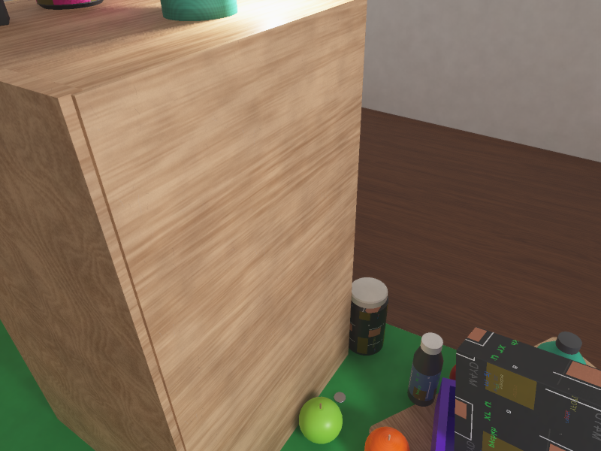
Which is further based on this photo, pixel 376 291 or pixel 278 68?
pixel 376 291

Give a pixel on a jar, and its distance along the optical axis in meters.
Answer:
[367,316], 0.739 meters

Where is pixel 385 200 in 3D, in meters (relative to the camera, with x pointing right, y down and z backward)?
(0.447, -0.133, -2.426)

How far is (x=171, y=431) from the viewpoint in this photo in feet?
1.393

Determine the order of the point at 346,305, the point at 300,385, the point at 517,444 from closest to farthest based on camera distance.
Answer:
the point at 517,444, the point at 300,385, the point at 346,305

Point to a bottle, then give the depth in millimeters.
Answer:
[426,370], 667 millimeters

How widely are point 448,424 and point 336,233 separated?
348 millimetres

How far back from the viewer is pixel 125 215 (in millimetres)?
299

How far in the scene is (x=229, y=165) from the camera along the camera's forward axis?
37.2 centimetres

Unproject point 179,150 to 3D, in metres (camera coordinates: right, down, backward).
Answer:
(-0.085, -0.052, -0.321)

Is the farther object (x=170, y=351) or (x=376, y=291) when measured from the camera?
(x=376, y=291)

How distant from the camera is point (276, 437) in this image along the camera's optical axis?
64.0 cm

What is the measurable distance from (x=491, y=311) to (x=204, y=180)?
166.1 cm

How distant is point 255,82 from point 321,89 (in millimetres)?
108

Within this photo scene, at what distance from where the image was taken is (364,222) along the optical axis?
226.7 centimetres

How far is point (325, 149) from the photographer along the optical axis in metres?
0.503

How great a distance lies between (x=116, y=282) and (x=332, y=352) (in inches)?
18.75

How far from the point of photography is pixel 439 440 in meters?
0.593

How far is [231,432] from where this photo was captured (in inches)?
20.40
